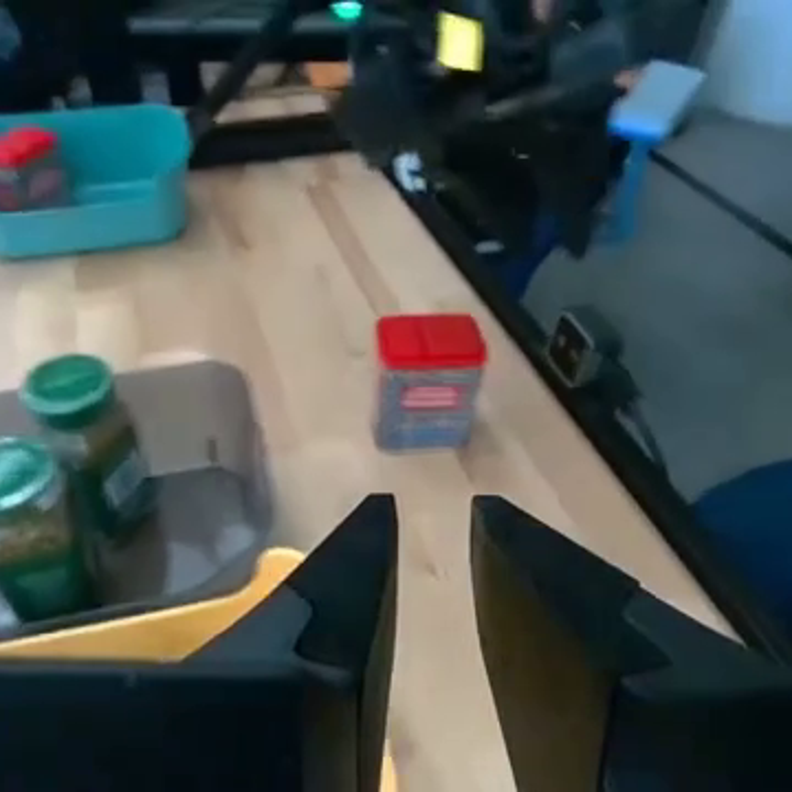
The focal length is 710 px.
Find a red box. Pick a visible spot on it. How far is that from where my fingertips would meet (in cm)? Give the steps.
Where the fingertips would meet: at (411, 528), depth ≈ 11.0 cm
Red box: at (425, 379), depth ≈ 43.7 cm
Ahead = object depth − fingertip depth = 43.7 − 11.0 = 32.7 cm
Right of the fingertips ≈ 3.9 cm
Down from the fingertips ≈ -3.4 cm
Total distance = √(ahead² + right² + down²) = √(32.7² + 3.9² + (-3.4)²) = 33.1 cm
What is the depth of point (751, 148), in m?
2.797
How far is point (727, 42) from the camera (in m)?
2.907
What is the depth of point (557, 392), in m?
0.527
